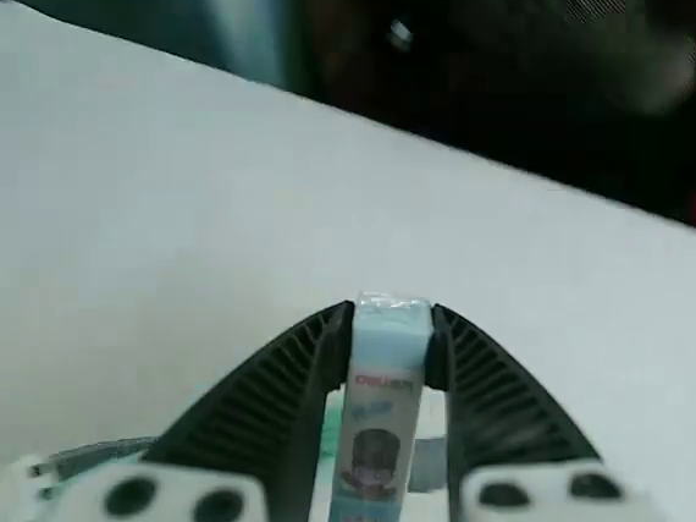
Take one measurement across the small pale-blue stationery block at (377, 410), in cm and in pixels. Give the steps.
Physical size ≈ 1.8 cm
Edges: (343, 406), (418, 416)
Size in the image = √((418 − 343)² + (416 − 406)²) = 76 px
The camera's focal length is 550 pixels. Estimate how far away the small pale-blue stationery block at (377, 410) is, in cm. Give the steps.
Depth = focal length × physical size / size in the image = 550 × 1.8 / 76 = 13.0 cm
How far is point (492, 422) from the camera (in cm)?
9.1
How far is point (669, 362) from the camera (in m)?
0.396
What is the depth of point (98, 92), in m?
0.496
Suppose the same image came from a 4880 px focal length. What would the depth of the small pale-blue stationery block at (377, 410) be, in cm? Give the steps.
Depth = focal length × physical size / size in the image = 4880 × 1.8 / 76 = 115.6 cm
